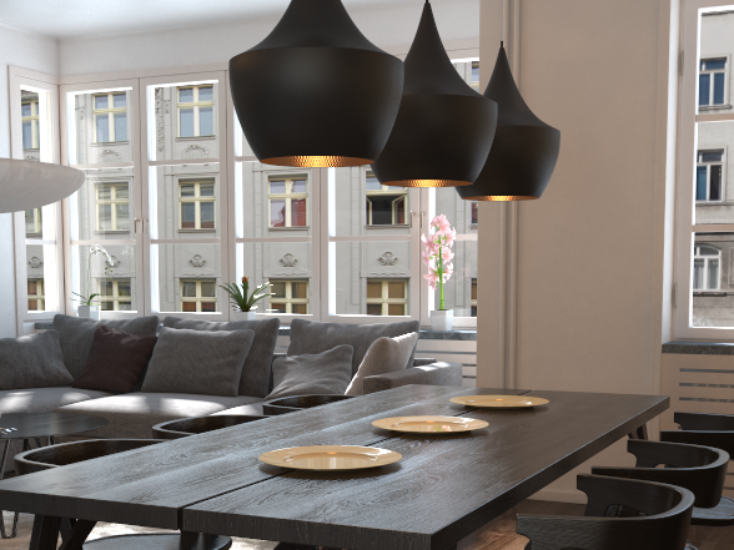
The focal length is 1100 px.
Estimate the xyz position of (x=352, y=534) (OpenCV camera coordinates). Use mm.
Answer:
(-27, 483, 2019)

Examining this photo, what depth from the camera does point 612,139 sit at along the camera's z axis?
539 centimetres

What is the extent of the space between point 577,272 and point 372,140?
307 cm

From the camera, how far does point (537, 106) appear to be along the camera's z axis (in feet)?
18.2

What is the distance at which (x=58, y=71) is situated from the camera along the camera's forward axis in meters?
8.00

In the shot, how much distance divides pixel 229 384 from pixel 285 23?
402 centimetres

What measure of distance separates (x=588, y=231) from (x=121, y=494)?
3.57 m

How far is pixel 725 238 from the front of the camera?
178ft

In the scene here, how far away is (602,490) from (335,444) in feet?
2.57

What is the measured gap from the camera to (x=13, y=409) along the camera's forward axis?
5.93 metres

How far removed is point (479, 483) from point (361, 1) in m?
4.94

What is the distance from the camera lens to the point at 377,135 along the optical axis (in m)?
2.58

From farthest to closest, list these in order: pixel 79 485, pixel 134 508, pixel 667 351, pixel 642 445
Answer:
1. pixel 667 351
2. pixel 642 445
3. pixel 79 485
4. pixel 134 508

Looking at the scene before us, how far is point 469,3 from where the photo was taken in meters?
6.70

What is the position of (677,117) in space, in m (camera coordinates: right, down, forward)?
(1.52, -0.76, 5.50)

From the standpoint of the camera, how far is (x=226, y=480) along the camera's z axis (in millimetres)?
2475

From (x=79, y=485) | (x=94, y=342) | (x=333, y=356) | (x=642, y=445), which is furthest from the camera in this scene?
(x=94, y=342)

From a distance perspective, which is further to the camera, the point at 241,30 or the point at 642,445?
the point at 241,30

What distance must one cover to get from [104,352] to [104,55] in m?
2.23

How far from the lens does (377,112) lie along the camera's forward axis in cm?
255

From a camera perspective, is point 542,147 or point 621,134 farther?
point 621,134

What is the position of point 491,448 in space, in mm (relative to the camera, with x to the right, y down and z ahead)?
(334, 466, 2936)

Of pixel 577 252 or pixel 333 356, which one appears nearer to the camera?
pixel 577 252
